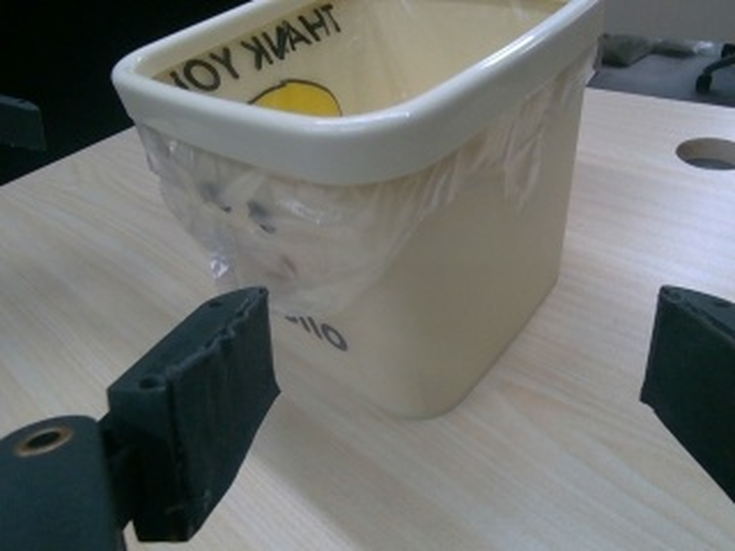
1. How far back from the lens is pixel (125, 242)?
About 388mm.
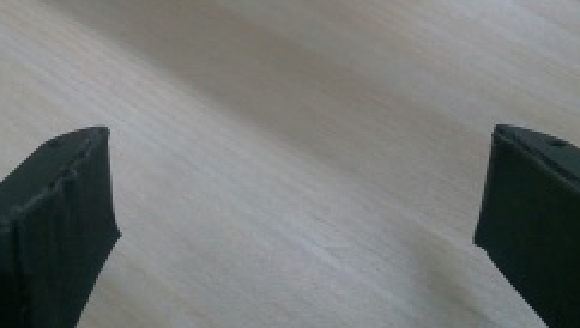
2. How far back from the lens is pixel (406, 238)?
About 127mm.
